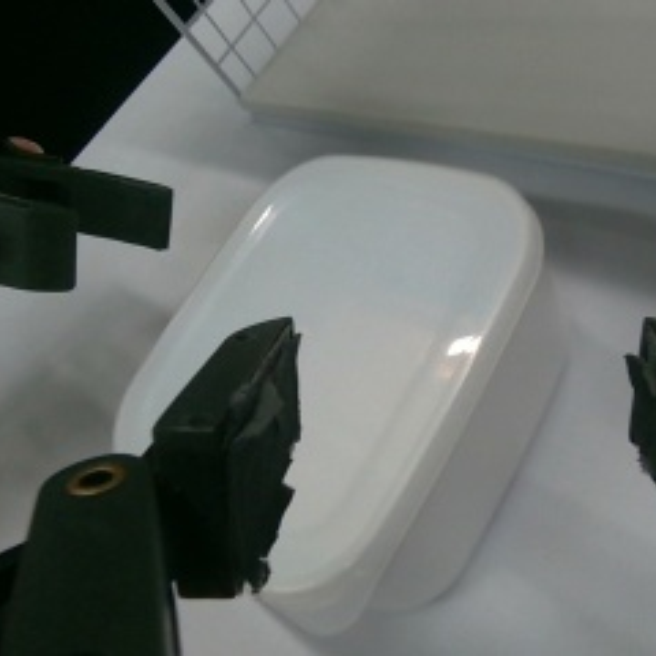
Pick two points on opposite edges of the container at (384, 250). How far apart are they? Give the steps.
Physical size ≈ 12.3 cm
Opposite edges: (205, 274), (510, 478)
Size in the image = √((510 - 205)² + (478 - 274)²) = 367 px
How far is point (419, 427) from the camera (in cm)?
13.8
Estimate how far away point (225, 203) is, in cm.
34.4
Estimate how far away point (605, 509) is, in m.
0.175
